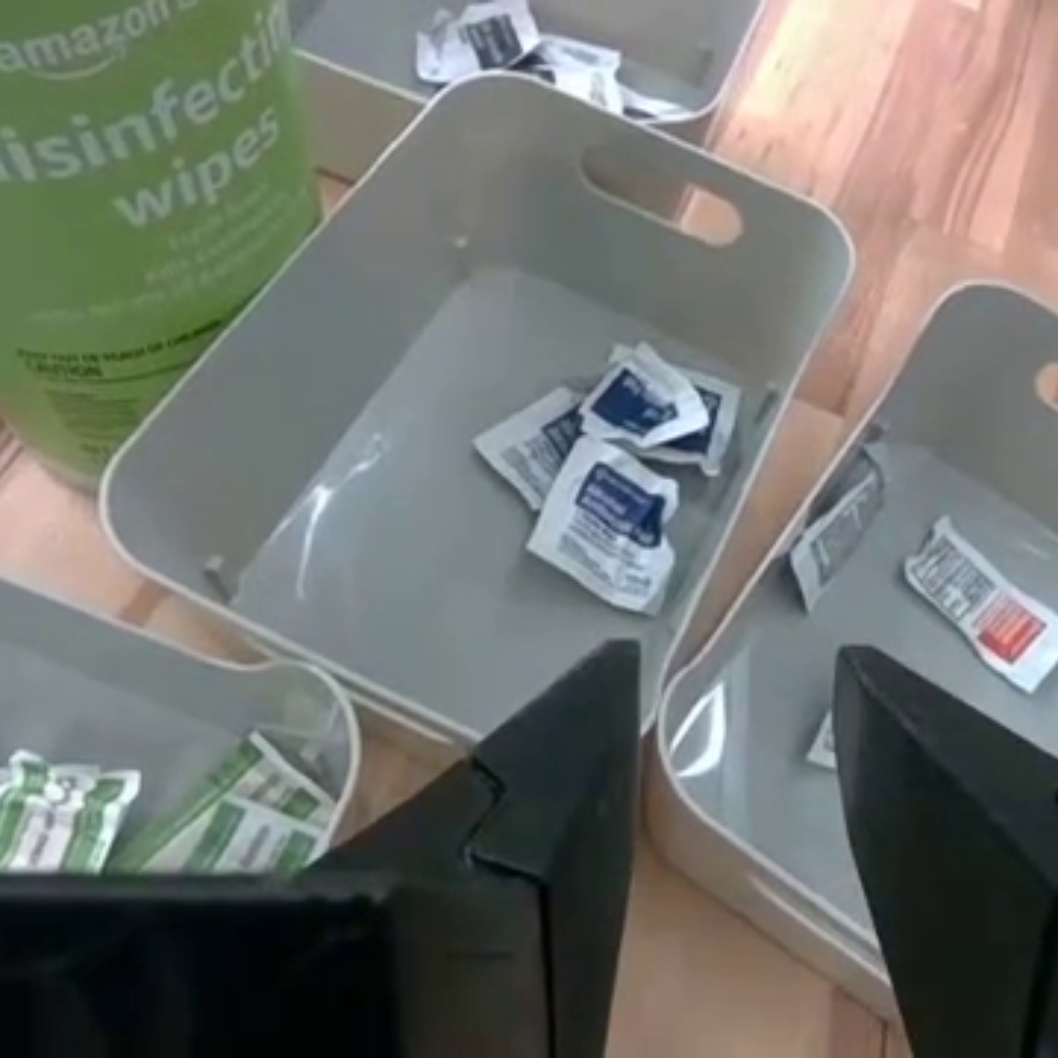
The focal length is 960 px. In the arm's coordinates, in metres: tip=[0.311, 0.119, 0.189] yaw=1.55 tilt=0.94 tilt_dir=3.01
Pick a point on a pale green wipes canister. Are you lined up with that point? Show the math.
Pale green wipes canister: pixel (54, 142)
Spot straight below the gripper: (604, 963)
Offset right in the picture ≈ -0.124 m
Offset up in the picture ≈ 0.118 m
Picture right, in the arm's axes = (cos(yaw), sin(yaw)) = (cos(1.55), sin(1.55)) = (0.021, 1.000)
Picture up, in the arm's axes = (-sin(yaw), cos(yaw)) = (-1.000, 0.021)
Move = offset right × picture right + offset up × picture up = -0.124 × (0.021, 1.000) + 0.118 × (-1.000, 0.021) = (-0.121, -0.122) m
Goal = tip + move = (0.311, 0.119) + (-0.121, -0.122) = (0.190, -0.003) m
Distance to move = √((-0.121)² + (-0.122)²) = 0.172 m
Lined up (within 0.02 m)? 0.172 ≥ 0.02, so no
